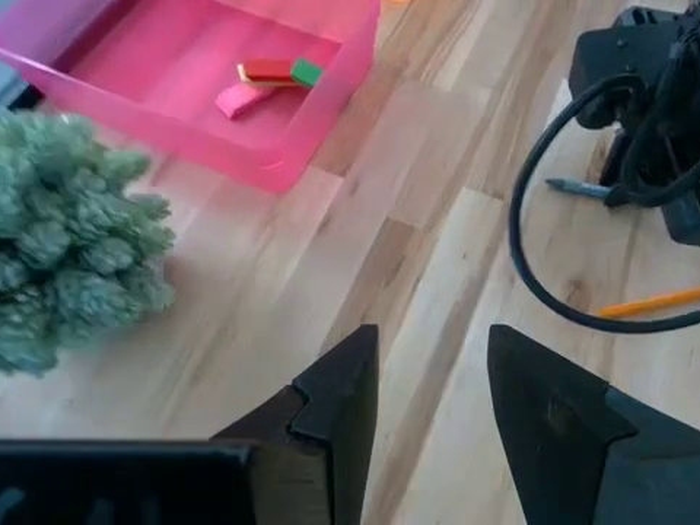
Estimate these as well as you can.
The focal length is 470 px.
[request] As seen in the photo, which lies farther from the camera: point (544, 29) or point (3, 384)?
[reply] point (544, 29)
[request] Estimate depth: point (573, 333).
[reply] 0.313 m
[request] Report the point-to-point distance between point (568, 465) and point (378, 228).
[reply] 0.299 m
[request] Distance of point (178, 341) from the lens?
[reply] 0.338 m
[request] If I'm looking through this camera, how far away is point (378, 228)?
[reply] 0.360 m
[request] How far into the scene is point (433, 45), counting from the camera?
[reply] 0.431 m
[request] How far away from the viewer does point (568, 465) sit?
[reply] 0.066 m
